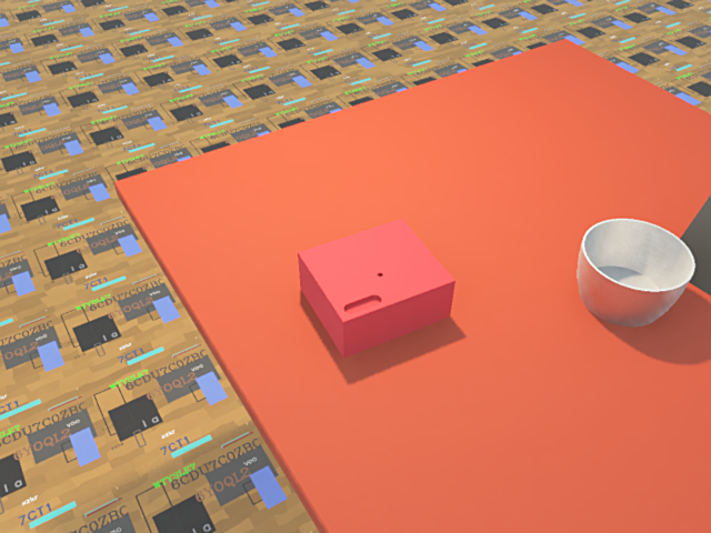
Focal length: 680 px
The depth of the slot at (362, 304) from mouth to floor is 0.6 cm.
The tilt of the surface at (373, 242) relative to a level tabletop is 0°.
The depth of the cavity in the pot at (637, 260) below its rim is 6.9 cm.
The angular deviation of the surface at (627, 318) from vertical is 16°.
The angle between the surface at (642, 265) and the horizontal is 73°.
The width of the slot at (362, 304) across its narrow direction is 1.6 cm.
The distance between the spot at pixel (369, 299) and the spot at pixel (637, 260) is 36.7 cm.
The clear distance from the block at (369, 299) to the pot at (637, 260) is 15.8 cm.
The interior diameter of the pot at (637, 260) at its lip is 12.3 cm.
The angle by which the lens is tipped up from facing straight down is 47°.
